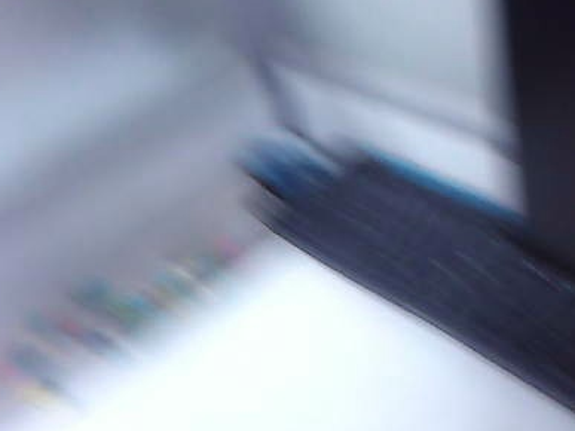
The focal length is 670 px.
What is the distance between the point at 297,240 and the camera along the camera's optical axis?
2.176 ft

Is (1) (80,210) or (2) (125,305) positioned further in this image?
(1) (80,210)

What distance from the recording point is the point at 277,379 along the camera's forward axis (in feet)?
1.814

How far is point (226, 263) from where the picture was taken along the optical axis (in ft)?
2.305

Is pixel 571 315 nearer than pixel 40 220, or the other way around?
pixel 571 315

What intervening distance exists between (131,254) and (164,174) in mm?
109

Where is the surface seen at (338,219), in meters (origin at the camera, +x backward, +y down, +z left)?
(-0.661, 0.004, -0.050)

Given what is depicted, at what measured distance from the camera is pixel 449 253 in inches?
22.50

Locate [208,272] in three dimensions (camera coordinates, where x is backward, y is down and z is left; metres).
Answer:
(-0.709, 0.060, 0.083)

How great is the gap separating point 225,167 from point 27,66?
0.266 meters

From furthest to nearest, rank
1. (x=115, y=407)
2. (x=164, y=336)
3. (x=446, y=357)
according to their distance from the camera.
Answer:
1. (x=164, y=336)
2. (x=115, y=407)
3. (x=446, y=357)

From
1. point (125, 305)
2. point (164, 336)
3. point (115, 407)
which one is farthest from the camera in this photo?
point (125, 305)

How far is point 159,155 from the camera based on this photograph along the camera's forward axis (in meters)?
0.820

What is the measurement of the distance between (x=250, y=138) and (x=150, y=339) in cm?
32.5

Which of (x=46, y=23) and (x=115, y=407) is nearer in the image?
(x=115, y=407)

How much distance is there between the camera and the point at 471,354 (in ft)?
1.682

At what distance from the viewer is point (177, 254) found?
29.79 inches

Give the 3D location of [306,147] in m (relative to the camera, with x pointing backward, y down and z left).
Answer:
(-0.815, -0.081, -0.023)

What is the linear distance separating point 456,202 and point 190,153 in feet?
1.181

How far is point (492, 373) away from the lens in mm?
493

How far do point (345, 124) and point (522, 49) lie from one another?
0.443 meters

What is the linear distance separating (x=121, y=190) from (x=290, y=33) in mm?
277

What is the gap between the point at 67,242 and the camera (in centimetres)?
79.2
